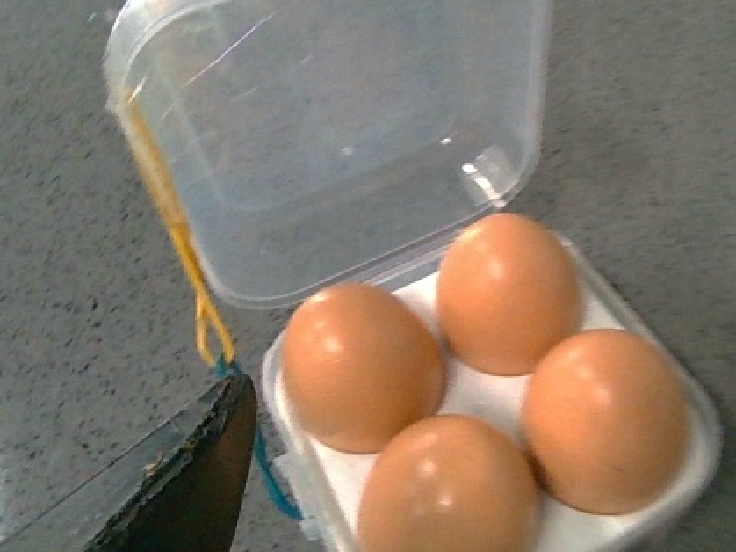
Operator: What lateral offset separates the box at (691, 463) from the gripper's fingertips?
Robot: 4.7 centimeters to the right.
Operator: Calculate the gripper-frame translation, excluding approach, that aligns the gripper with the brown egg at (445, 512).
Robot: 1.4 centimeters to the left; 5.3 centimeters down.
Operator: The brown egg at (445, 512) — how far ahead of the fingertips along the approach axis?
Robot: About 2.3 centimeters.
Operator: From the camera, how far is the box at (691, 463)?
Robot: About 17.4 centimeters.
